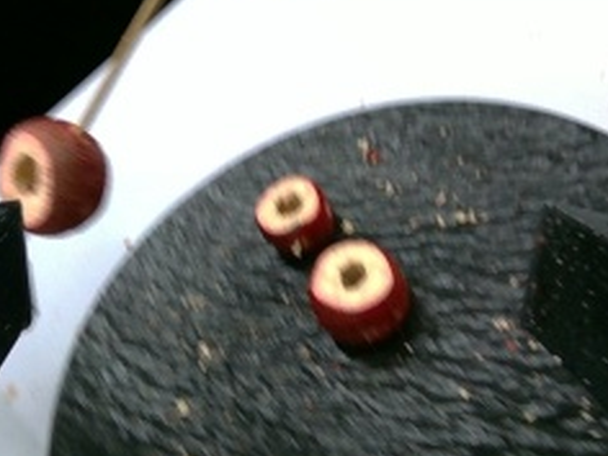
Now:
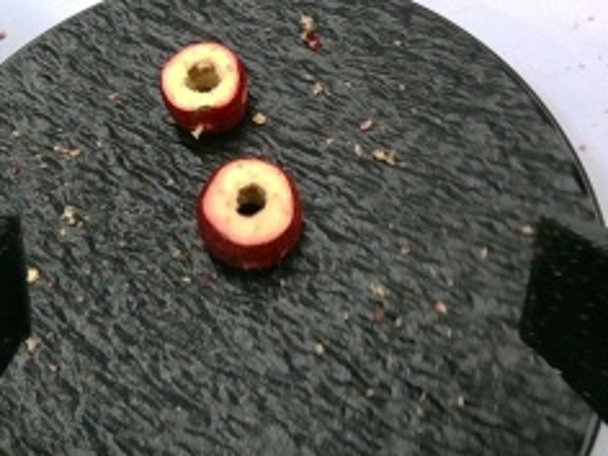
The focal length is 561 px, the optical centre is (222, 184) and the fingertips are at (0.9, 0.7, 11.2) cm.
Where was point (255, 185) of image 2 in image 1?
[352, 261]
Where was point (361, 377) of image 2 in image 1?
[515, 407]
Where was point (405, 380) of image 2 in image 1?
[562, 396]
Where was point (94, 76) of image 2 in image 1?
[204, 241]
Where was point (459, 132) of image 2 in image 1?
[526, 174]
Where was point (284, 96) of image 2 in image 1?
[364, 204]
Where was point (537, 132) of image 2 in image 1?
[597, 148]
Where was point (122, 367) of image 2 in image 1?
out of view
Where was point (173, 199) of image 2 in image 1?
[291, 311]
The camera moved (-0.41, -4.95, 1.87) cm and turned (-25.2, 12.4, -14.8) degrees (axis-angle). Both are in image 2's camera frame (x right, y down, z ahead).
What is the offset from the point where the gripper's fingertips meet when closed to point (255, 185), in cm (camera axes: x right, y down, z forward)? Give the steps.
Match in image 1: (352, 261)
Lens distortion: small
Without the rotation = (352, 261) rotated by (25.2, -12.4, 14.8) degrees = (238, 27)
Parallax in y = 27 - 185 = -158 px
Pixels from centre = 27 - 184 = -157 px
Depth = (focal length × move down - pixels from centre × move ahead) / parallax = (561 × (-4.95) - (-157) × 1.87) / (-158) = (-2776.95 - (-293.59)) / (-158) = -2483.36 / (-158) = 15.7 cm
Right of the camera = (x - centre x) × depth / focal length = (255 - 222) × 15.7 / 561 = 0.9 cm
Down from the camera = (y - centre y) × depth / focal length = (185 - 184) × 15.7 / 561 = 0.0 cm
From the fingertips = (right, down, depth) - fingertips = (0.9, 0.0, 15.7) - (0.9, 0.7, 11.2) = (0.0, -0.7, 4.5) cm
Is that point where the fingertips would close? no
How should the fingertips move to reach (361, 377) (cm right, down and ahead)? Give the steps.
Match in image 1: (515, 407)
Lens distortion: small
Without the rotation = (515, 407) rotated by (25.2, -12.4, 14.8) degrees = (331, 187)
Parallax in y = 187 - 377 = -190 px
Pixels from centre = 187 - 184 = 3 px
Depth = (focal length × move down - pixels from centre × move ahead) / parallax = (561 × (-4.95) - 3 × 1.87) / (-190) = (-2776.95 - 5.61) / (-190) = -2782.56 / (-190) = 14.6 cm
Right of the camera = (x - centre x) × depth / focal length = (361 - 222) × 14.6 / 561 = 3.6 cm
Down from the camera = (y - centre y) × depth / focal length = (377 - 184) × 14.6 / 561 = 5.0 cm
From the fingertips = (right, down, depth) - fingertips = (3.6, 5.0, 14.6) - (0.9, 0.7, 11.2) = (2.7, 4.3, 3.4) cm
Is that point where the fingertips would close? no
